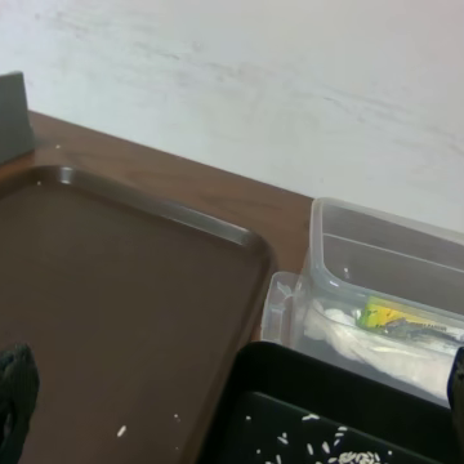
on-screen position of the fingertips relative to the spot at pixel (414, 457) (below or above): above
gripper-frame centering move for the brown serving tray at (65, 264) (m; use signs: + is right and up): [-0.152, -0.108]
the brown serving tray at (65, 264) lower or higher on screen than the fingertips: higher
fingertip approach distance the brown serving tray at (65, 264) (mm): 246
